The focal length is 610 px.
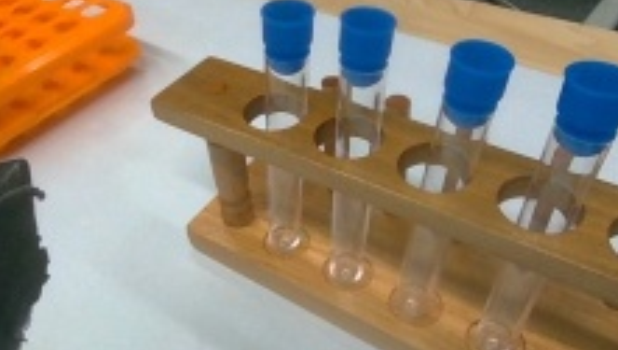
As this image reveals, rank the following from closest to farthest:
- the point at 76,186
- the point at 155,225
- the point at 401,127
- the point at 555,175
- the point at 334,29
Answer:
the point at 555,175
the point at 401,127
the point at 155,225
the point at 76,186
the point at 334,29

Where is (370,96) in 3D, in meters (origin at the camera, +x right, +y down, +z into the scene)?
(0.018, -0.024, 0.185)

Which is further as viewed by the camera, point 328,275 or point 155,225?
point 155,225

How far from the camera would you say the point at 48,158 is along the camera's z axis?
335mm

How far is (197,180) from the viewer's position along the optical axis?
31.3cm

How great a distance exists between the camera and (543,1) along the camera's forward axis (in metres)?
1.680

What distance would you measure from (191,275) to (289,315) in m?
0.049

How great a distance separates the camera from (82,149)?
1.112 ft

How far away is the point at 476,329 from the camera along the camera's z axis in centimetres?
21.5

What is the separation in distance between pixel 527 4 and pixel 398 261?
1606 millimetres

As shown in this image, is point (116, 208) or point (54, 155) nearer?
point (116, 208)

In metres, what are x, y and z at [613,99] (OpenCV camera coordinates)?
(0.068, -0.017, 0.139)

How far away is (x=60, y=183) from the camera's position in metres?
0.319

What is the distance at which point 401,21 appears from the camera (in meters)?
0.455

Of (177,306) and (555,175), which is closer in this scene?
(555,175)

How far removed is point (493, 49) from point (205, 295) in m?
0.161

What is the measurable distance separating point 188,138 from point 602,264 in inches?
9.25

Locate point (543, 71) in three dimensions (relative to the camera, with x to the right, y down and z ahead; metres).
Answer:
(0.149, -0.066, 0.396)

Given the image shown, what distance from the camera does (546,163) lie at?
0.536 ft

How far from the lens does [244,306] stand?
0.255 metres

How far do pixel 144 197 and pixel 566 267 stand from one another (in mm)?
210

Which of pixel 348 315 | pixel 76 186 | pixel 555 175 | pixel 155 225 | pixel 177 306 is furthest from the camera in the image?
pixel 76 186

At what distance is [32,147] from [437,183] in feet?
0.846
